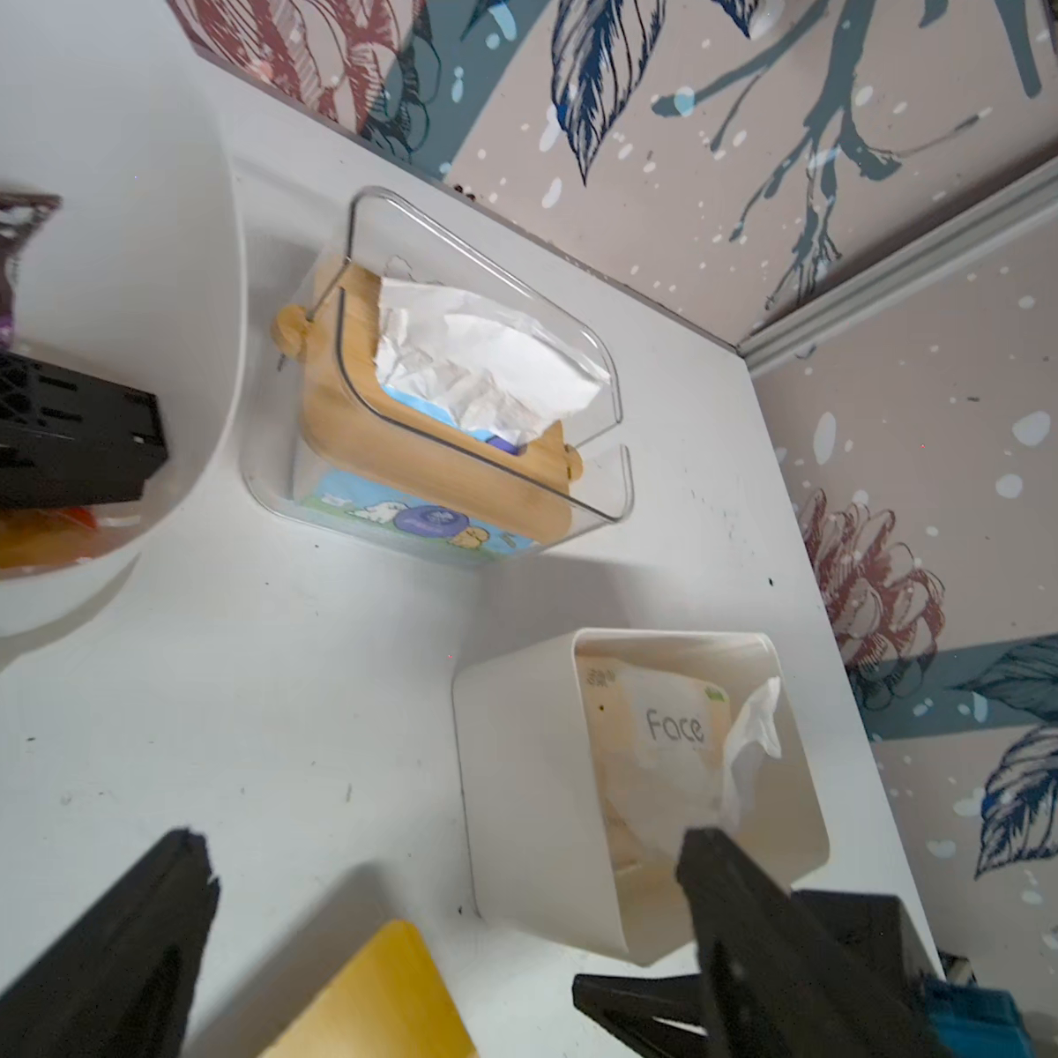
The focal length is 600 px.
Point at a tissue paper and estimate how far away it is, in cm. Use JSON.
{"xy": [468, 354], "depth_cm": 28.5}
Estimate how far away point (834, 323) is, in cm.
81.0
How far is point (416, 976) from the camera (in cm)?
24.9
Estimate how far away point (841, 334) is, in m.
0.809
